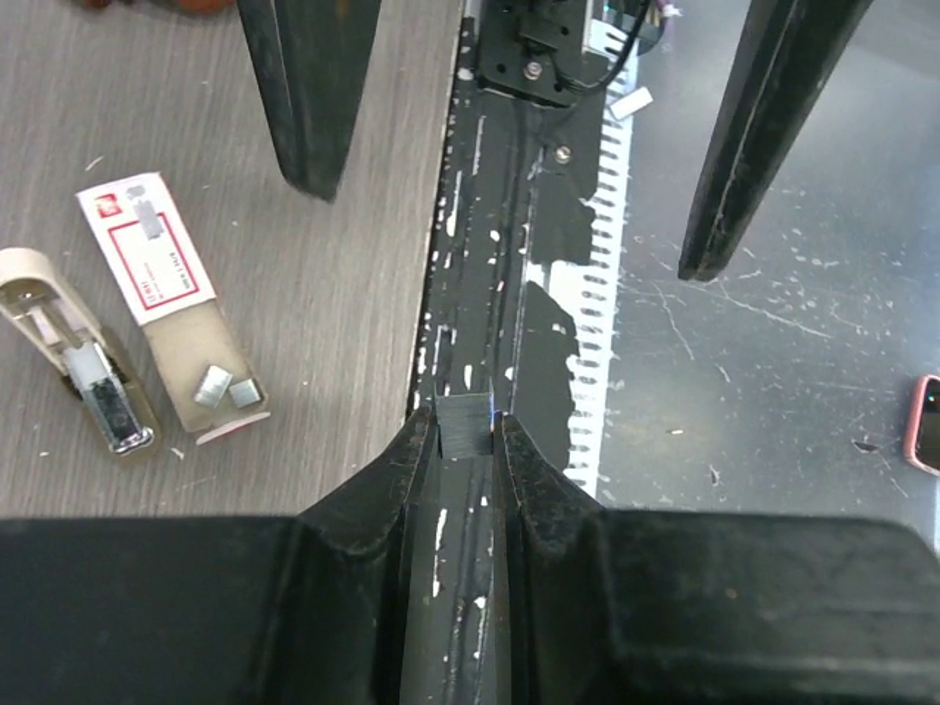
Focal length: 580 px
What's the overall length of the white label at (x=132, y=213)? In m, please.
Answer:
From one end to the other, the white label at (x=132, y=213) is roughly 0.066 m.
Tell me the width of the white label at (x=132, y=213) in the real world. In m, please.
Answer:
Measured across, the white label at (x=132, y=213) comes to 0.039 m.
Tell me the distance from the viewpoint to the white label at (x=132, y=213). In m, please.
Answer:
From the viewpoint of this photo, the white label at (x=132, y=213) is 0.278 m away.
